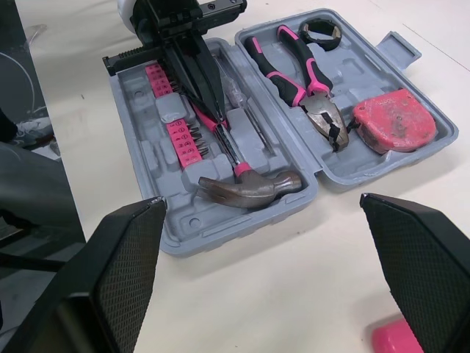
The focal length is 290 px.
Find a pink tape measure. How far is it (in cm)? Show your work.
Position in the image: (393, 121)
Endpoints: (358, 135), (429, 112)
Apparent size = √((429 − 358)² + (135 − 112)²) = 75 px
Actual size ≈ 6.0 cm
Distance from the camera = focal length × actual size ÷ apparent size = 290 × 6.0 ÷ 75 = 23.2 cm
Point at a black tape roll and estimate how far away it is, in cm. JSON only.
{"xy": [322, 30], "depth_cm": 31.0}
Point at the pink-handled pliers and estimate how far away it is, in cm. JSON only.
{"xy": [310, 68], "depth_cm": 26.1}
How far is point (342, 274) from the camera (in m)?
0.19
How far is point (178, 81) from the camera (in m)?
0.23
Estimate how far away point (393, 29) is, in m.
0.33
